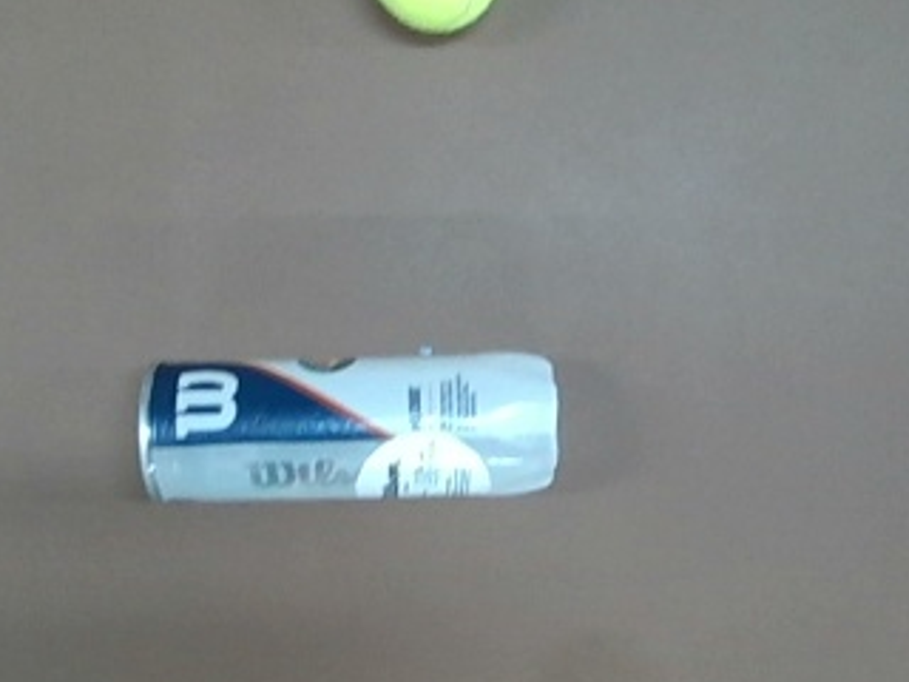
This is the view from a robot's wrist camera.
1. i wonder if the can at (404, 427) is wider than 1.2 in
Answer yes or no.
Yes.
2. how long is the can at (404, 427) actually, not in the image
Round it.
8 in.
